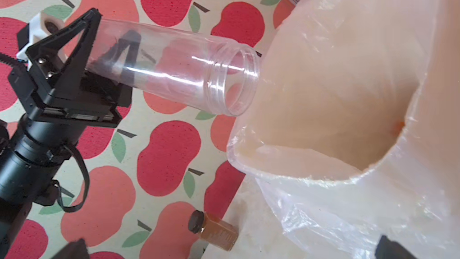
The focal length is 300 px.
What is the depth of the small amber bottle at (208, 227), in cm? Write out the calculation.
Actual span ≈ 11.7 cm
Edges: (190, 218), (235, 241)
Apparent span = √((235 - 190)² + (241 - 218)²) = 51 px
Depth = focal length · actual span / apparent span = 300 · 11.7 / 51 = 68.8 cm
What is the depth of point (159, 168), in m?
0.761
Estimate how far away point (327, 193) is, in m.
0.209
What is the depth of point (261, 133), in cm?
33.0
